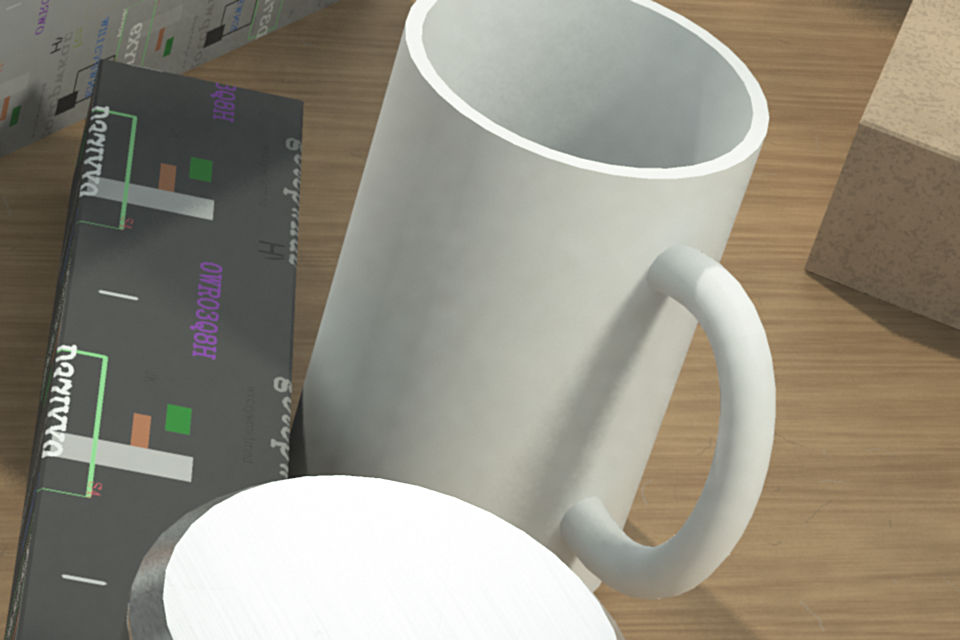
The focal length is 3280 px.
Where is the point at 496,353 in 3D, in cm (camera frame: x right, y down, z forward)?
(0.3, 0.6, 60.1)

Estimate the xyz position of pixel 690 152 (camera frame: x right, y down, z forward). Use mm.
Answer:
(41, -32, 635)

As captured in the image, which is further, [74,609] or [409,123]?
[409,123]

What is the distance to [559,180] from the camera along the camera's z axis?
0.58 metres

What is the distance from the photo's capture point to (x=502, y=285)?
1.944ft

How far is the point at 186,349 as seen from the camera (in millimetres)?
627

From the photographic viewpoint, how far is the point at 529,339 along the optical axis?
1.962ft

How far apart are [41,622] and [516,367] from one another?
103mm

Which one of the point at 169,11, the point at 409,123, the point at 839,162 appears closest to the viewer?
the point at 409,123

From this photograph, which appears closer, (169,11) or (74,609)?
(74,609)

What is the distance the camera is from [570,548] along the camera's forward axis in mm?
628

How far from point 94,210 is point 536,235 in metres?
0.11

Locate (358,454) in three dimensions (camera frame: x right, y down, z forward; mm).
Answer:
(-23, 26, 625)

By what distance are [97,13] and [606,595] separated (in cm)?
18.0

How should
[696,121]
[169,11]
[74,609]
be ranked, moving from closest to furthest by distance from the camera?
[74,609] < [696,121] < [169,11]

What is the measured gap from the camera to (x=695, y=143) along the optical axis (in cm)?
63.4

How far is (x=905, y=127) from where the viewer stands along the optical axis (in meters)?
0.75

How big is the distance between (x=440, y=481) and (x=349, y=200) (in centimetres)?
14.4

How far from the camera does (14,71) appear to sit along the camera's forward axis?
0.71 m

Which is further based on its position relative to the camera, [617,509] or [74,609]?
[617,509]

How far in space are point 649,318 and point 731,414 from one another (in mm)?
30

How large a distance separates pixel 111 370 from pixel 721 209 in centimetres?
11.8

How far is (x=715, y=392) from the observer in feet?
2.37
